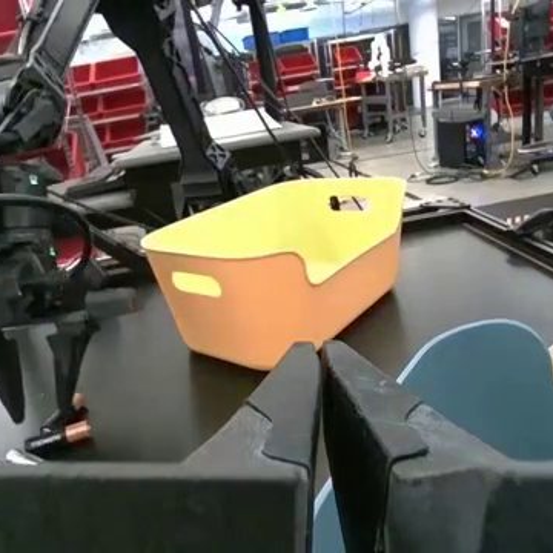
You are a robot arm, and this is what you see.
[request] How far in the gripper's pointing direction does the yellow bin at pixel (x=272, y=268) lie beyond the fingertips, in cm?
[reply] 28.8
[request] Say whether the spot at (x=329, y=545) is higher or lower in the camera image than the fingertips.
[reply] lower
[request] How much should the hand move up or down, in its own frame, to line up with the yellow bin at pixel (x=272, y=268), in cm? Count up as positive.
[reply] -7.9
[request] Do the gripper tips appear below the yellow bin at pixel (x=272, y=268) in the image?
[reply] yes
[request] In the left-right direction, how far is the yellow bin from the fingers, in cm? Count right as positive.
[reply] -0.3
